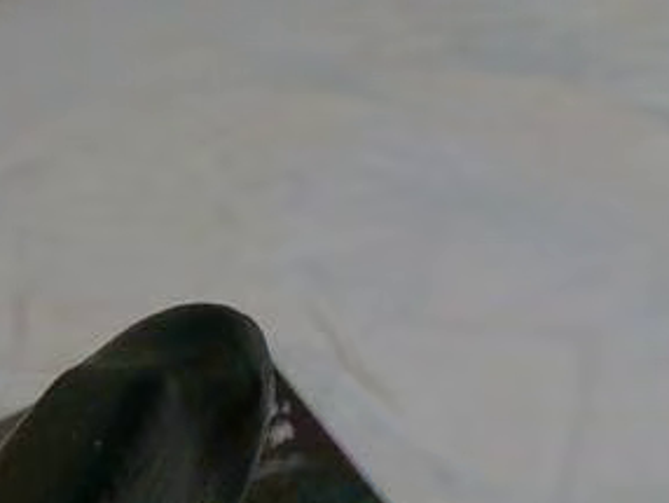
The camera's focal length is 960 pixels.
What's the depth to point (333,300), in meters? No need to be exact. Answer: roughly 0.43 m
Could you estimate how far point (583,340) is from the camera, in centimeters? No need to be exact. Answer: roughly 37 cm
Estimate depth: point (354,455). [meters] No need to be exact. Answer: roughly 0.35 m
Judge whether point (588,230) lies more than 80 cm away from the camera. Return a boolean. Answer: false
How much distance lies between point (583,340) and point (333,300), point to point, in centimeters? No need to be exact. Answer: roughly 12 cm
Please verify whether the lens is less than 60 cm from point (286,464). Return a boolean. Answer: true
